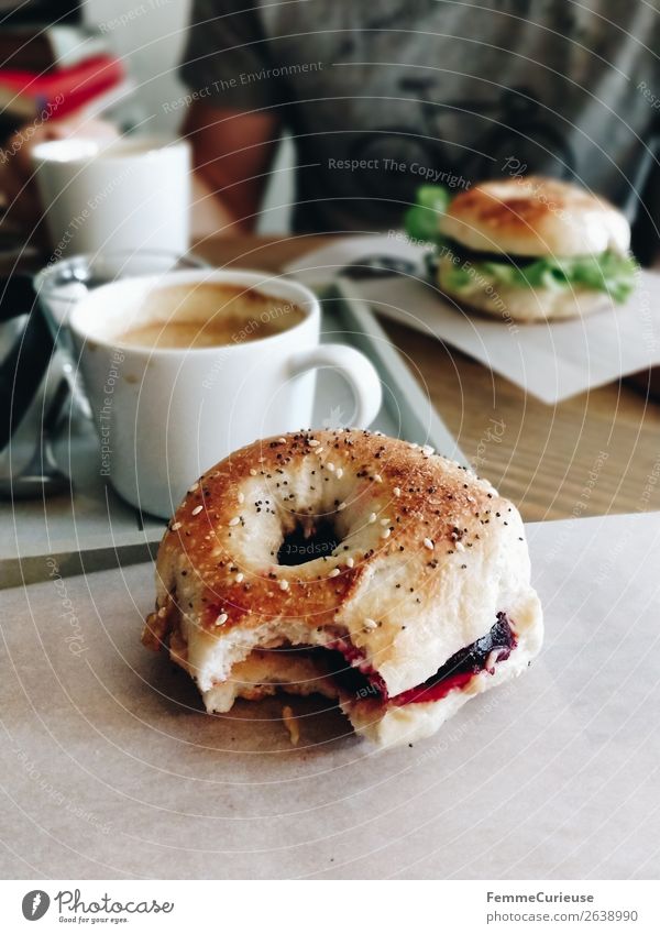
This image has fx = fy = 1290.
- gripper opening for the second white cup at (114, 194) (cm): 8
- width of the bagel sandwich at (347, 581) (cm): 10
- the white coffee mug at (201, 386) max extent (cm): 10
